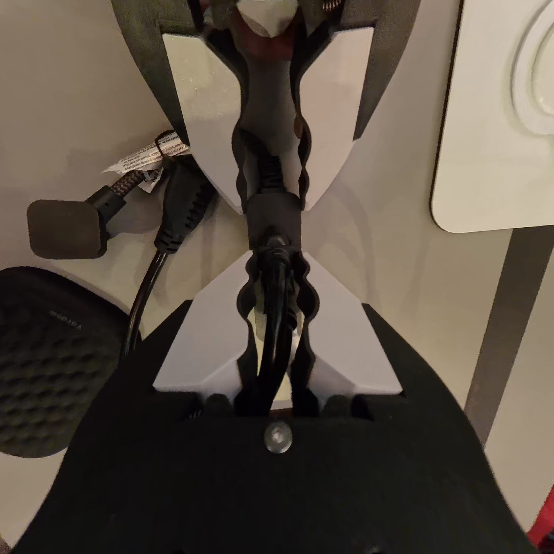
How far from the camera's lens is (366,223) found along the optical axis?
19.4cm

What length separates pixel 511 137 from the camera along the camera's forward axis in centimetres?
17.7

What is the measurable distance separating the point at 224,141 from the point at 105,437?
11.7 centimetres

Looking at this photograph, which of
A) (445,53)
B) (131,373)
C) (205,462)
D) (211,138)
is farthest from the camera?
(445,53)

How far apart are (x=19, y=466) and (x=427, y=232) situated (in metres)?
0.464

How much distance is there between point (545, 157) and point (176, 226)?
0.290 meters

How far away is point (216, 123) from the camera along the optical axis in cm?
10.4

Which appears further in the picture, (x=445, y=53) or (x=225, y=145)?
(x=445, y=53)

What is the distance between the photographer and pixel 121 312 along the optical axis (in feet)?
0.644

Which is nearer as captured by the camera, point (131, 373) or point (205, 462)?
point (205, 462)

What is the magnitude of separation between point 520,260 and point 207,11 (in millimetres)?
301

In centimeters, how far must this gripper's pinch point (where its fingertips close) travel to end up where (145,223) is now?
10.7

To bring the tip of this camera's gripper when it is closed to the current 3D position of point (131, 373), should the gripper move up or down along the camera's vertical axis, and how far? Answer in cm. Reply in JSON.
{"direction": "down", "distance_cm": 4.2}

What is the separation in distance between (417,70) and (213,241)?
7.40 inches

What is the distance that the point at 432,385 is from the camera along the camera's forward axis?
6.4cm

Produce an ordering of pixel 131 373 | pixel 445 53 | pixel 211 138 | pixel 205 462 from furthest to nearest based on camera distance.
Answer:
pixel 445 53, pixel 211 138, pixel 131 373, pixel 205 462

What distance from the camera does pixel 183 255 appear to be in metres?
0.188

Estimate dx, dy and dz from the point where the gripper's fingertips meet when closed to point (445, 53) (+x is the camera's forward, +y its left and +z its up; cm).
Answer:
(0.6, -11.4, 13.8)

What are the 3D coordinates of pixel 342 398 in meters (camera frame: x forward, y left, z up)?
(0.060, -0.017, -0.031)

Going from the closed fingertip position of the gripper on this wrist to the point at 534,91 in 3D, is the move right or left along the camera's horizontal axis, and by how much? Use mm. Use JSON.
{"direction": "right", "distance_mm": 180}

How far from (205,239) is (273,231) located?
0.195 feet

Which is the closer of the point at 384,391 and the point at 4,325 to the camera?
the point at 384,391

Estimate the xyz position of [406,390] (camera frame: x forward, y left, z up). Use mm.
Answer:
(63, -35, -31)

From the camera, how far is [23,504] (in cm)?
26.0

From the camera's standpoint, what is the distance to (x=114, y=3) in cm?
7.4

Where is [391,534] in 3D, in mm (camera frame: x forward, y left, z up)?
(38, -19, -42)

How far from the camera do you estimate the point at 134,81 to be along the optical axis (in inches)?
5.82
